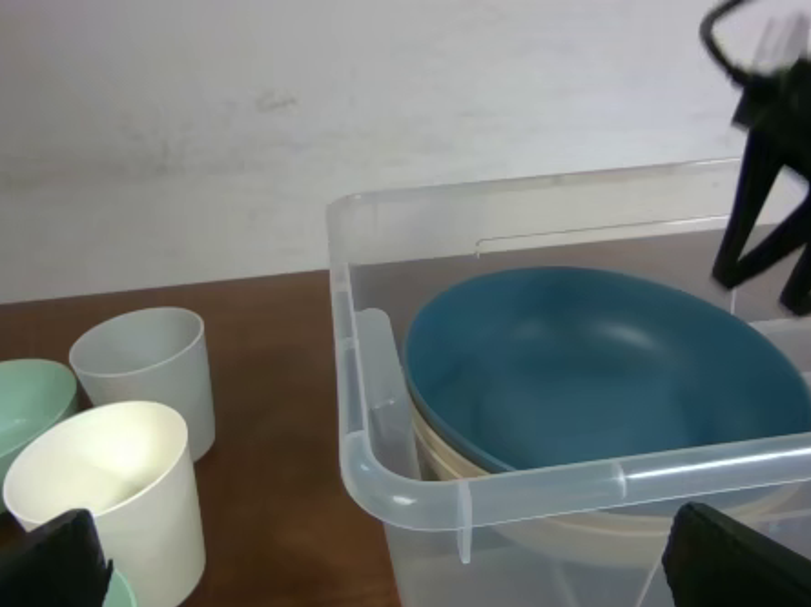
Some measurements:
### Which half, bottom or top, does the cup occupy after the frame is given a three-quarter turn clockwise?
bottom

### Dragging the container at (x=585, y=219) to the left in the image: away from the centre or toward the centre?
toward the centre

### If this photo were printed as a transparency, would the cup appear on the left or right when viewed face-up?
left

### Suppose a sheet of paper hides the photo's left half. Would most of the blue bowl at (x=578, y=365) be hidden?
no

